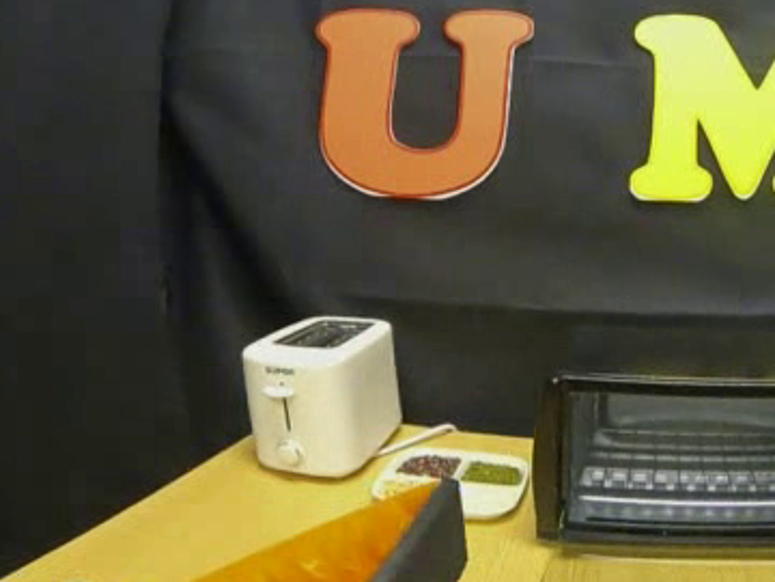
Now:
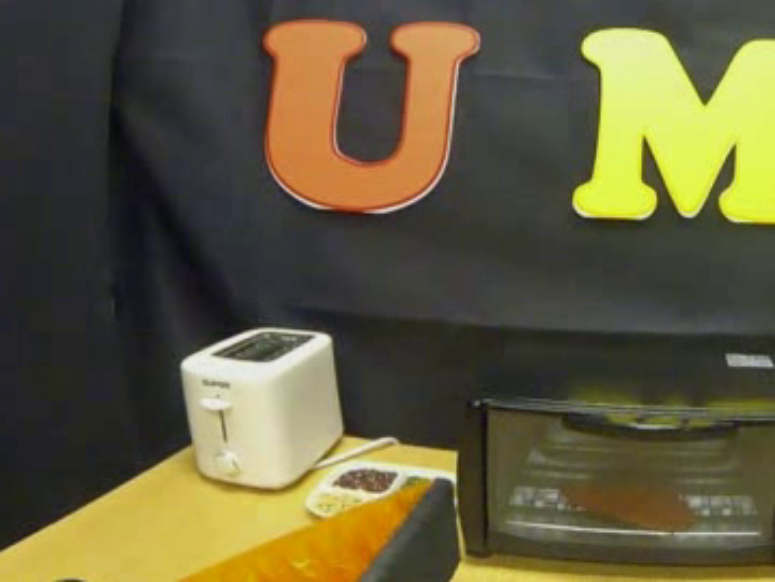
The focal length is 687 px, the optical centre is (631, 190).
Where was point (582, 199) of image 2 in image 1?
[638, 183]
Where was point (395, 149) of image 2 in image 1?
[451, 136]
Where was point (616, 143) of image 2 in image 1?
[671, 127]
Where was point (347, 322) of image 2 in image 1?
[406, 309]
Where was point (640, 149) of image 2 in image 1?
[695, 133]
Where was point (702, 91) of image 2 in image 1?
[754, 76]
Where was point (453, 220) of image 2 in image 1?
[510, 206]
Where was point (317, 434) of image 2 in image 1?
[378, 421]
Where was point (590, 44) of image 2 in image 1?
[643, 30]
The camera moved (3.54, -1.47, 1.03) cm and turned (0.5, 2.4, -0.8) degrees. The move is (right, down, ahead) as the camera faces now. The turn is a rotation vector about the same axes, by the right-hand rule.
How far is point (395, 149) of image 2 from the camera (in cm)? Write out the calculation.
Match in image 1: (451, 136)
Lens distortion: too large to triangulate
Estimated depth ≈ 84.8 cm
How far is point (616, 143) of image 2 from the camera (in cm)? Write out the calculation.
Match in image 1: (671, 127)
Lens distortion: too large to triangulate
Estimated depth ≈ 89.0 cm
